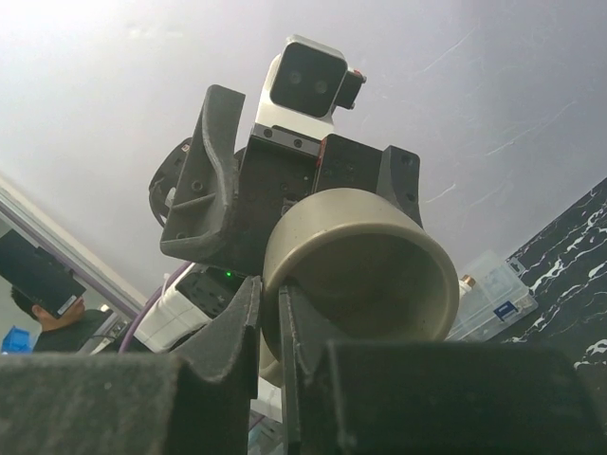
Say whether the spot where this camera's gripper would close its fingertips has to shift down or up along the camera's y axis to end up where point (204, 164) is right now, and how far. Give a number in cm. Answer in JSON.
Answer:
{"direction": "up", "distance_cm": 5.5}

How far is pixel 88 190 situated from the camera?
2.388 ft

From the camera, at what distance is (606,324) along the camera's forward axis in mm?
508

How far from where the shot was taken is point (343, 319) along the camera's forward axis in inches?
6.76

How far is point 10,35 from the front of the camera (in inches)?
25.67

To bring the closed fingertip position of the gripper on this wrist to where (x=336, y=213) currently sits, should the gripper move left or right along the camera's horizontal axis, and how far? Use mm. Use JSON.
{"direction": "right", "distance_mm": 22}

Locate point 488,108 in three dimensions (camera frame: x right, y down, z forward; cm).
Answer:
(31.4, -20.2, 72.0)

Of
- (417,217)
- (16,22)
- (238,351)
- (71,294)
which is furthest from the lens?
(71,294)

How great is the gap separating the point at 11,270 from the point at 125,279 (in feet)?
0.863

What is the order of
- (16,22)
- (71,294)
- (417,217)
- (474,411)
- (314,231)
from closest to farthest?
(474,411)
(314,231)
(417,217)
(16,22)
(71,294)

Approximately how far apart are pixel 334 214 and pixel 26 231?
0.771 meters

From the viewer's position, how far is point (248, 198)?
0.799 feet

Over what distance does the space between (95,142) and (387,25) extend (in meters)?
0.536

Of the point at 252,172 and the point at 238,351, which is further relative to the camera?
the point at 252,172

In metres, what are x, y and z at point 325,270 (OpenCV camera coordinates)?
(0.009, 0.018, 0.169)

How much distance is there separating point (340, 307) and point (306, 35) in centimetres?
61.1

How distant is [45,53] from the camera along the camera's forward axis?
66.2cm

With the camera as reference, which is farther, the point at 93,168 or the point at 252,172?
the point at 93,168

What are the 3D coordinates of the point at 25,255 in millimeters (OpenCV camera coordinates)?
(-572, 57, 801)

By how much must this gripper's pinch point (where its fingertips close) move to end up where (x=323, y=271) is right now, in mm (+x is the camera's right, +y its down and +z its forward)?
(20, -3, 21)

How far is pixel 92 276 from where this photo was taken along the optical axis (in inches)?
29.11

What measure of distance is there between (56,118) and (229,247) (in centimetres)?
64.0

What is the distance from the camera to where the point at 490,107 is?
2.360 ft

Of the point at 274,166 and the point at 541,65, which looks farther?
the point at 541,65

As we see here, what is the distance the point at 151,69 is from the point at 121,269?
373 mm

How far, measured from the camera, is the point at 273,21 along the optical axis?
2.188ft

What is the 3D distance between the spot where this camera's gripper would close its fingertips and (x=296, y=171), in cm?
12.7
